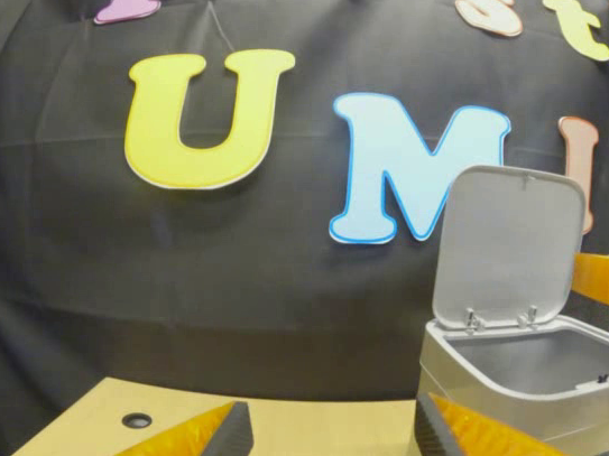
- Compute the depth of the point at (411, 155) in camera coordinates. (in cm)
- 67.1 cm
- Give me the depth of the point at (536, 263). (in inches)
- 15.6 in
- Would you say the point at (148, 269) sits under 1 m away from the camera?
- yes
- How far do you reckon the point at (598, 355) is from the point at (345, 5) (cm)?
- 89.0 cm
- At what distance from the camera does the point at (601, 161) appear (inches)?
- 27.6 in
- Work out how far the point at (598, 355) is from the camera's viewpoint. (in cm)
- 30.0 cm
